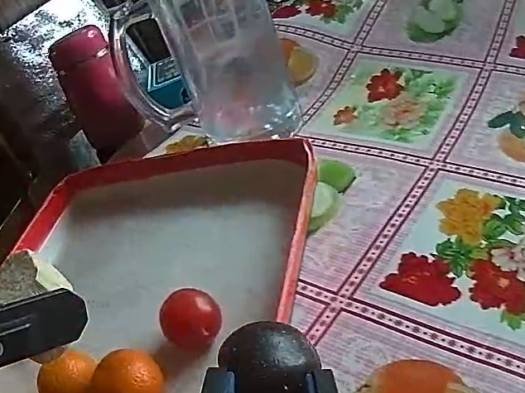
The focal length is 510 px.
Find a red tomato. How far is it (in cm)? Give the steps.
Location: (190, 315)
Edge pixels: (159, 319), (221, 319)
Apparent span = 221 - 159 = 62 px
True span ≈ 3.1 cm
Distance from the camera = focal length × true span / apparent span = 510 × 3.1 / 62 = 25.5 cm
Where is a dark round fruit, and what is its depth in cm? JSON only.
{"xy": [267, 356], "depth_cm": 12.4}
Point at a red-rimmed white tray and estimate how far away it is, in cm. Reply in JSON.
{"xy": [217, 222], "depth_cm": 32.9}
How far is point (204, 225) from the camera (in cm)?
33.1
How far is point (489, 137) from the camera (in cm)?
31.5
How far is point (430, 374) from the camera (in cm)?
21.3
